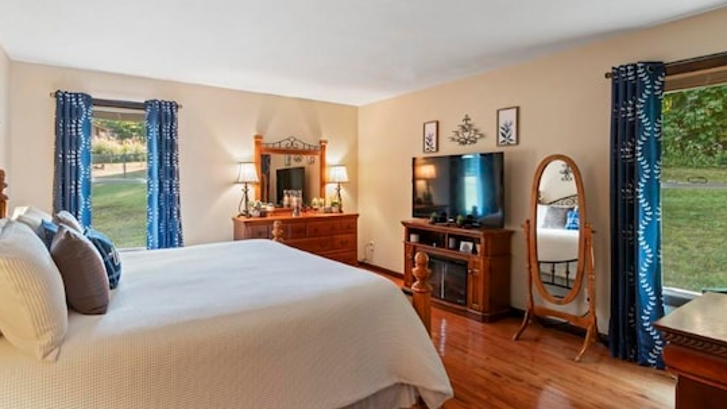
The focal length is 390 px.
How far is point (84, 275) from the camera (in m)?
1.725
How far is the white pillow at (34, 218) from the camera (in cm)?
238.1
